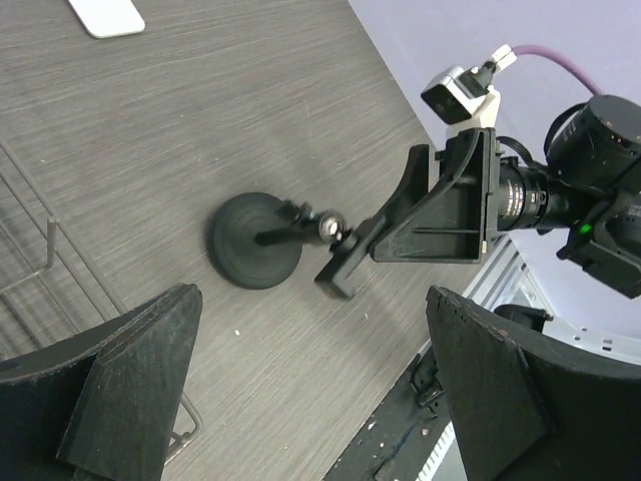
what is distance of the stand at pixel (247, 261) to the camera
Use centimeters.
44.1 cm
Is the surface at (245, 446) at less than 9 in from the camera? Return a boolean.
false
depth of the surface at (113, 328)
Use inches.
3.8 in
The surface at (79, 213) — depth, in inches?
14.7 in
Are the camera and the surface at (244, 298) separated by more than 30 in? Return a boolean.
false
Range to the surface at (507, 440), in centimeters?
8.6 cm
